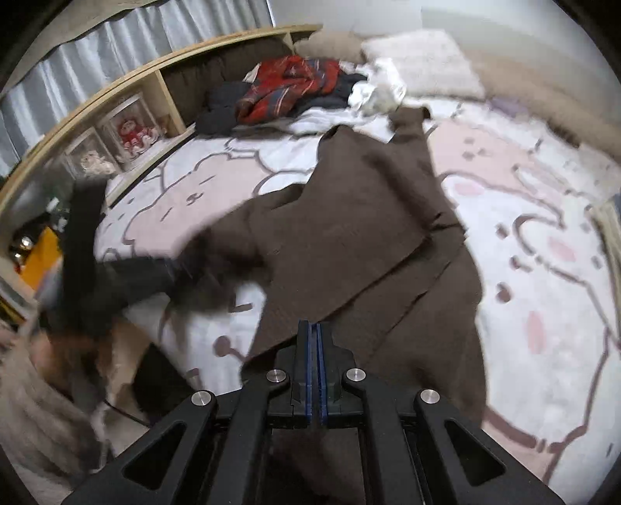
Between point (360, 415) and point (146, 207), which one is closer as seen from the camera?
point (360, 415)

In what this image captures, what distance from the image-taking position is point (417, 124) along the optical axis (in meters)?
0.398

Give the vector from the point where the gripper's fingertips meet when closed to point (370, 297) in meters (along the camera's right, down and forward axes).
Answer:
(0.041, -0.014, 0.043)

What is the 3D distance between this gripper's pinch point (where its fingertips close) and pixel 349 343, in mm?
41

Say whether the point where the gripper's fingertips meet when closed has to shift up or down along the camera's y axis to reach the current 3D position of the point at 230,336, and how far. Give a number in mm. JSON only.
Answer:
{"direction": "down", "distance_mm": 29}

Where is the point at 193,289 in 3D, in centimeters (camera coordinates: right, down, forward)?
(-13.1, 2.5, 23.9)

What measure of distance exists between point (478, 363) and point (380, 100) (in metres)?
0.585

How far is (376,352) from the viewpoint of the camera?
0.151m

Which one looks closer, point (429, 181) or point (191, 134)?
point (429, 181)

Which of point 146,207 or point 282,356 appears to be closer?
point 282,356

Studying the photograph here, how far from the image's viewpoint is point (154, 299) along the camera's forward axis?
0.801ft

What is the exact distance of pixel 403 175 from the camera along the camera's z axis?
199 mm

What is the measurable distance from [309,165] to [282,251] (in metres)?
0.253

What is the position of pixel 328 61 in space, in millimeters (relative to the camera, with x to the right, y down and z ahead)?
(51, -656, 559)

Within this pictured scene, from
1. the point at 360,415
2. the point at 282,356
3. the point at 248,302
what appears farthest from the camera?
the point at 248,302

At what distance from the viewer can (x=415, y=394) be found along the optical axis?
69mm

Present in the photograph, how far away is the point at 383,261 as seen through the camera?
0.180 metres

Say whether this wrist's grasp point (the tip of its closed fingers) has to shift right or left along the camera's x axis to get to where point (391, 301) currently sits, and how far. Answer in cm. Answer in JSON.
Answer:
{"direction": "right", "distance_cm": 5.6}

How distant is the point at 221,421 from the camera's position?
6.1 centimetres

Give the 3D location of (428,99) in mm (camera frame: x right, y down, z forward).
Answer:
(372, -538, 565)

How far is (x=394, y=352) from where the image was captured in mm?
146

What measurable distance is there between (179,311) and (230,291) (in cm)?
6.4

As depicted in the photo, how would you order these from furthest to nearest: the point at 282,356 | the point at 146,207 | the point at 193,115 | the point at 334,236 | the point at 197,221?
the point at 193,115, the point at 146,207, the point at 197,221, the point at 334,236, the point at 282,356

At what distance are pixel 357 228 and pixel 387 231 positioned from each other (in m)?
0.025

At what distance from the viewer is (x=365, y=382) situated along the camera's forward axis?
0.073 metres

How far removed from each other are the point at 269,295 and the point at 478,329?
0.589ft

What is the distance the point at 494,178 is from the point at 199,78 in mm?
859
